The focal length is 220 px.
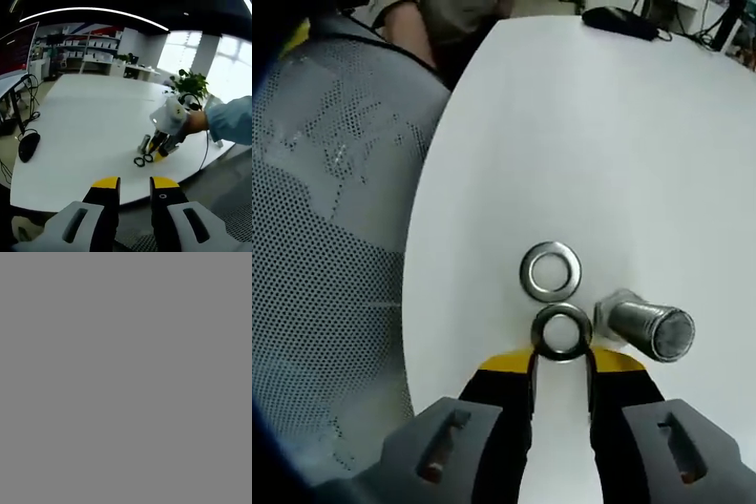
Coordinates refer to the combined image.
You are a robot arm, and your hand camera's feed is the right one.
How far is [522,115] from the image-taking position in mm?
160

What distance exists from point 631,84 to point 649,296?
0.653ft

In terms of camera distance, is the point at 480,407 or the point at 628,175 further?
the point at 628,175

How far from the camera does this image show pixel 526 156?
151mm

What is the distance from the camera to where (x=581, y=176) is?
13.9 cm

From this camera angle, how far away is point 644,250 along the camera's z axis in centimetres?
12.1

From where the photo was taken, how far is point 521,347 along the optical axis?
129 mm

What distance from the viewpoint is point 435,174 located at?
0.168 m

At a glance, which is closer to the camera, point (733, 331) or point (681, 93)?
point (733, 331)

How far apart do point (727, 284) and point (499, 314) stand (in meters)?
0.167

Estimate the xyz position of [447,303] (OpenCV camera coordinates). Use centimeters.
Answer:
(-3.9, 3.4, 14.5)

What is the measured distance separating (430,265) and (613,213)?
130 millimetres

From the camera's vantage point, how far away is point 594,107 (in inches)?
5.79

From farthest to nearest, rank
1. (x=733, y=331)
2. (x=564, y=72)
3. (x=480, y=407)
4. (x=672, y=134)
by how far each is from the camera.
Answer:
(x=564, y=72)
(x=672, y=134)
(x=733, y=331)
(x=480, y=407)

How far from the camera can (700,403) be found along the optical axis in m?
0.086

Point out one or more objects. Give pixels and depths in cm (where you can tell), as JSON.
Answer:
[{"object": "metal threaded stud", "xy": [647, 325], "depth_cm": 6.0}, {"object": "silver washer", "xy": [550, 269], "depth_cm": 13.2}, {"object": "grey mesh chair", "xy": [316, 210]}, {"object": "dark washer", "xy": [561, 333], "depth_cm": 12.3}, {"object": "white table", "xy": [673, 158], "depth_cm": 12.4}]

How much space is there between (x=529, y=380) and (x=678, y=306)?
0.107 metres

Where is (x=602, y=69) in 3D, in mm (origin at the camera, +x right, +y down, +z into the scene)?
(88, -190, 155)
